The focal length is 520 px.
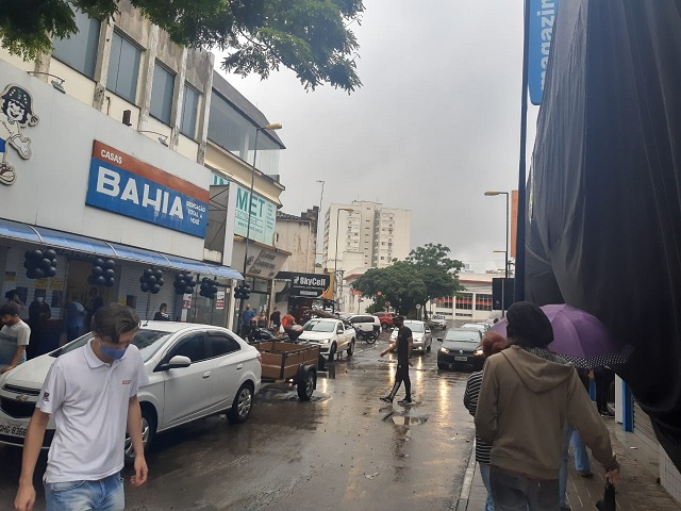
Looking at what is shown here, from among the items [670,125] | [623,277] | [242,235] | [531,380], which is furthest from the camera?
[242,235]

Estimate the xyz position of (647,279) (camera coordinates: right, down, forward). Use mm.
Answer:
(1322, 103, 2246)

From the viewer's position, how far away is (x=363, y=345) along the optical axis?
30172mm

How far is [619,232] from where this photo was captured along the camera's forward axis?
238 centimetres

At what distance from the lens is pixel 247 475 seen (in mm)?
6203

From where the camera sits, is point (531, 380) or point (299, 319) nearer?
point (531, 380)

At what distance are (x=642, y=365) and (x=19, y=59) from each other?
46.1 ft

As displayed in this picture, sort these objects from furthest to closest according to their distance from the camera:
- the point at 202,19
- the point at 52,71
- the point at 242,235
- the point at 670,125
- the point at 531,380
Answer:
the point at 242,235 > the point at 52,71 > the point at 202,19 > the point at 531,380 > the point at 670,125

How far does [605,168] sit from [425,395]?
11.3 metres

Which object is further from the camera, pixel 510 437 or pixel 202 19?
pixel 202 19

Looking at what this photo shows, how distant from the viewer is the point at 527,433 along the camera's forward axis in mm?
2881

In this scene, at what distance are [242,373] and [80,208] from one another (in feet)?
23.3

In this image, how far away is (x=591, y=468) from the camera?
6625 millimetres

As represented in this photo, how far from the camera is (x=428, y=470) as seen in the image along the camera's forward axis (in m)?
6.82

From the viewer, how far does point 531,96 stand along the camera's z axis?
8672 mm

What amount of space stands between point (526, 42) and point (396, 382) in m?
7.24

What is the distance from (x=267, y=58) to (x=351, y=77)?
1495 mm

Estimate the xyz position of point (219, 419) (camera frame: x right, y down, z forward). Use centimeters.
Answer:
(-210, 286, 909)

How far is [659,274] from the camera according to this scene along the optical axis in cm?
219

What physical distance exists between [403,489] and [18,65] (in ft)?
40.7

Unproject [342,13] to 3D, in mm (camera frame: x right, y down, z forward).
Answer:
(27, -4120, 8875)

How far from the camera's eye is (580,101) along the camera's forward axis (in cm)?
279

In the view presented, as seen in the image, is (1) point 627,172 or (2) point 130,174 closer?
(1) point 627,172
